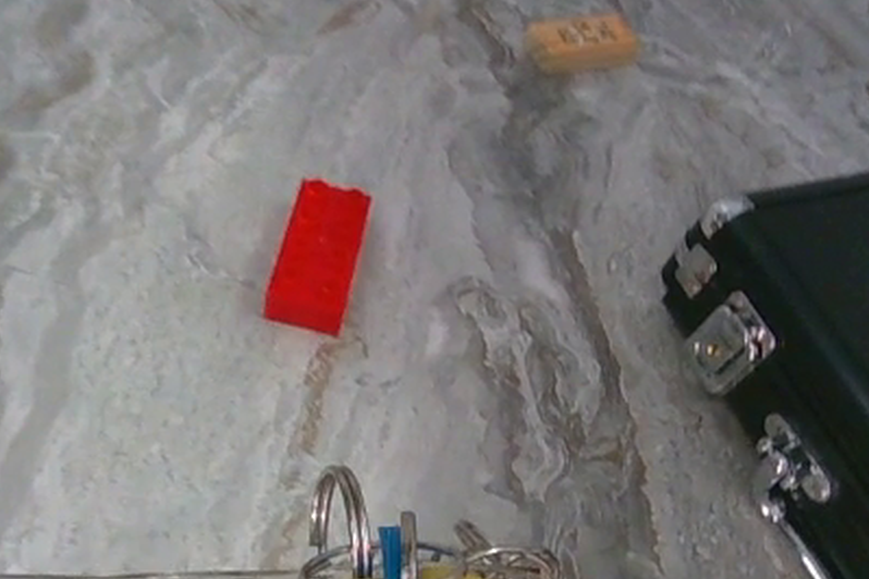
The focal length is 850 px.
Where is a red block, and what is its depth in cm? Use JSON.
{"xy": [312, 277], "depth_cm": 33.6}
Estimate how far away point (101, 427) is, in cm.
30.5
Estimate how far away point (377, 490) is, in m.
0.31
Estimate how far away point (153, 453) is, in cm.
30.3
